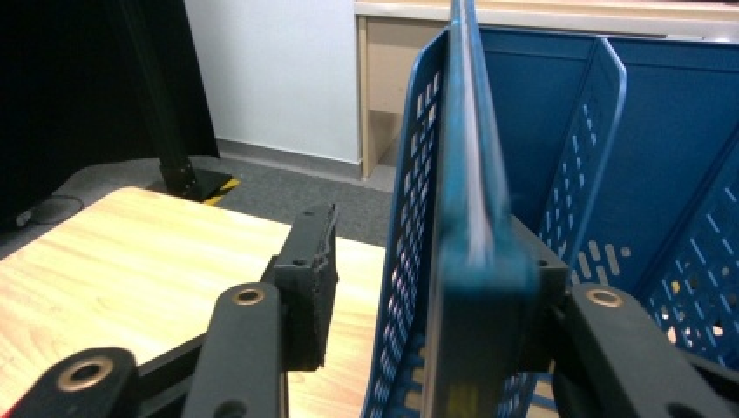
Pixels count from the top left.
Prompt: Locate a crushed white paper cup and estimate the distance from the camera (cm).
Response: Not found.

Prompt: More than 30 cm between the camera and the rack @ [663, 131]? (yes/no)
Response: No.

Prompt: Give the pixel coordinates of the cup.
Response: Not in this picture.

